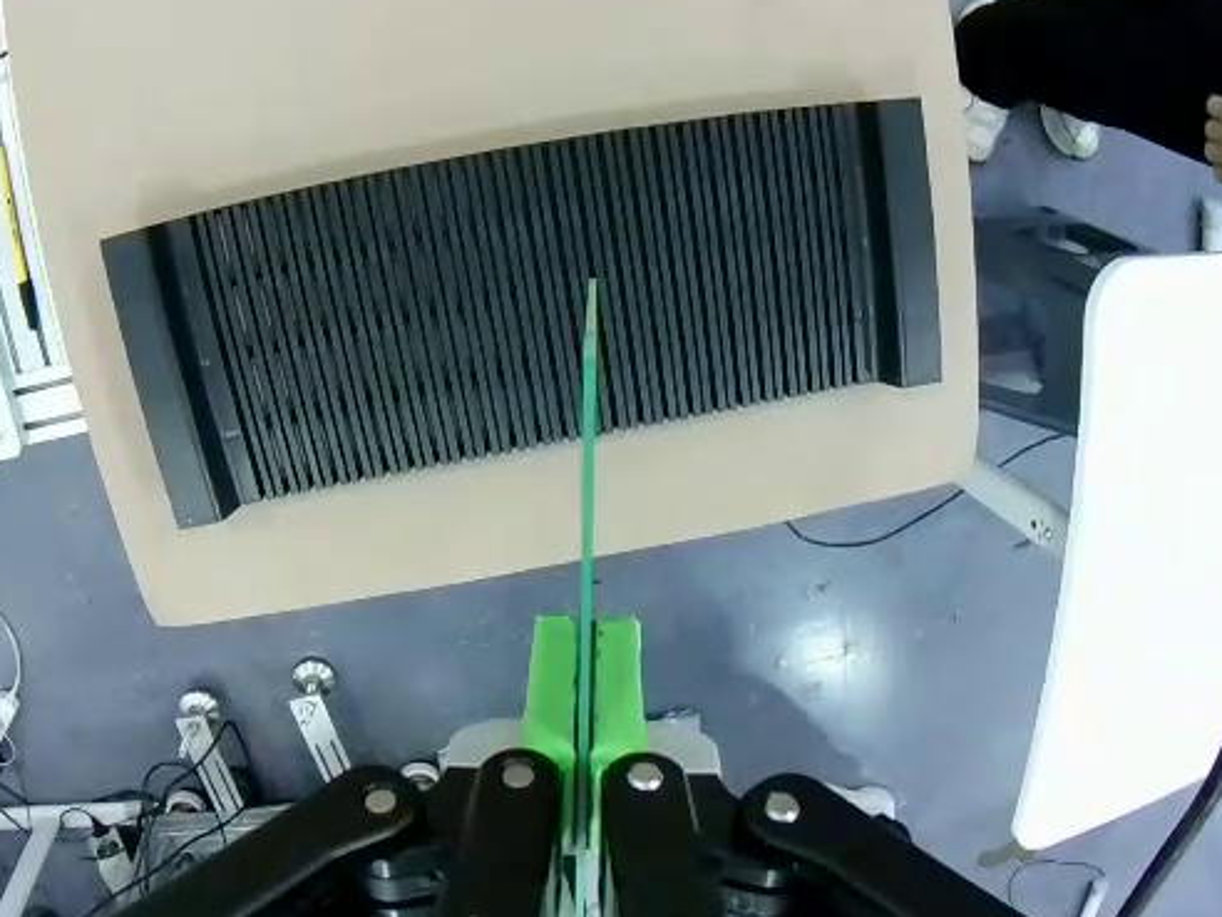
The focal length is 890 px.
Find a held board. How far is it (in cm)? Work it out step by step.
Position in the image: (545, 316)
Endpoints: (504, 150), (561, 440)
Span in the image = √((561 - 504)² + (440 - 150)²) = 296 px
True span ≈ 17.7 cm
Depth = focal length · true span / span in the image = 890 · 17.7 / 296 = 53.2 cm
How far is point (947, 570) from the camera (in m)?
1.750
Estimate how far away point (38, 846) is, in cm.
149.7
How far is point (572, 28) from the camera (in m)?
0.486
